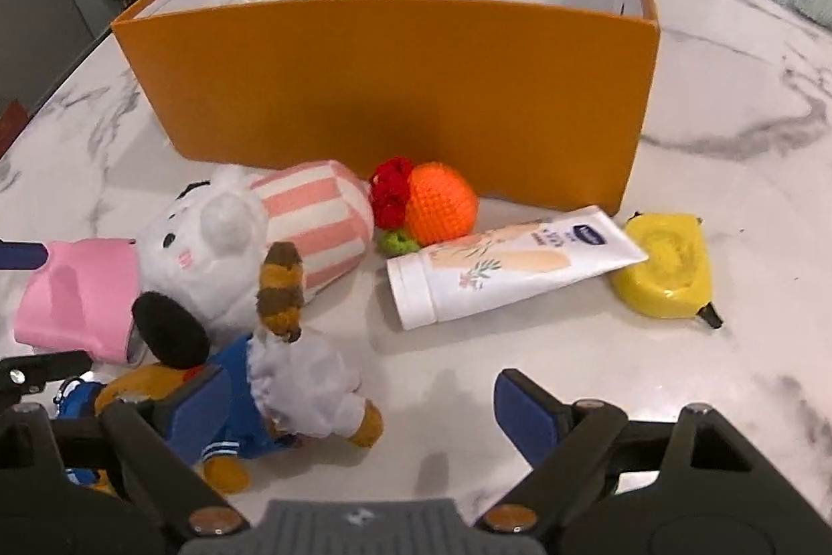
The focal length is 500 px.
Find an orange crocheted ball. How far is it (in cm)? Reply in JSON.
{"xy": [441, 207], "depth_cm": 22.8}
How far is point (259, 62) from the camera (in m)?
0.241
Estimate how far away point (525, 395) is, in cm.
10.7
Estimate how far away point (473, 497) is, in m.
0.179
